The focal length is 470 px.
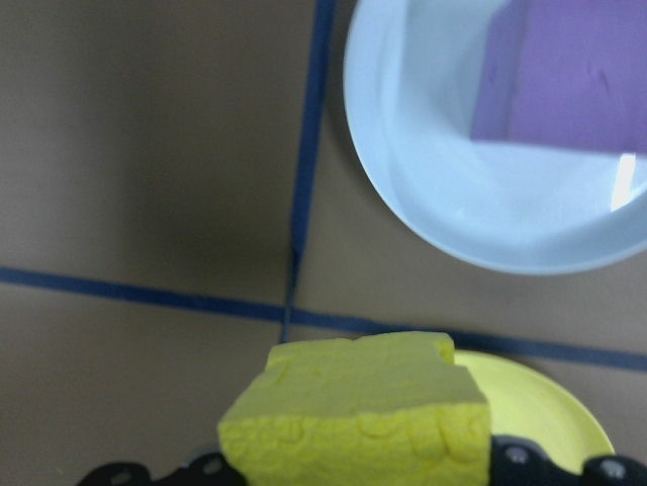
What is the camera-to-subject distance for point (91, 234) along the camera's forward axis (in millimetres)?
265

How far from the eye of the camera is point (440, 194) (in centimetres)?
24.1

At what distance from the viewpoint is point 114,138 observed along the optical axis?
254 mm

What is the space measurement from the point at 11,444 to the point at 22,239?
13.5cm

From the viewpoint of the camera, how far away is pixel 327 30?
0.772 feet

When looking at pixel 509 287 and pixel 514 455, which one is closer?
pixel 514 455

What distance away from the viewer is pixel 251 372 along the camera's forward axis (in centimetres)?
27.3

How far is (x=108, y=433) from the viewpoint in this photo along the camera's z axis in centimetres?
28.8

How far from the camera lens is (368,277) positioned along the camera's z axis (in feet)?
0.846

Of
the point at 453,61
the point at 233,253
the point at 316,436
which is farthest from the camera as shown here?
the point at 233,253

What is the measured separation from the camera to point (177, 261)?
0.264m

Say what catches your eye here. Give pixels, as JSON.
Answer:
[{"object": "block", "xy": [364, 409]}]

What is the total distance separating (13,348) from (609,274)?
344 millimetres

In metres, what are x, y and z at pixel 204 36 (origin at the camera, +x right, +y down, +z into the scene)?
(-0.063, -0.106, 0.240)

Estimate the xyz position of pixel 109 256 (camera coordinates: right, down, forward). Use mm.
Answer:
(-124, 8, 266)

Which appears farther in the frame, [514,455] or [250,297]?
[250,297]

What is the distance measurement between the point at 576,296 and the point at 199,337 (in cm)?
21.1

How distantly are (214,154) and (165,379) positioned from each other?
0.136 metres
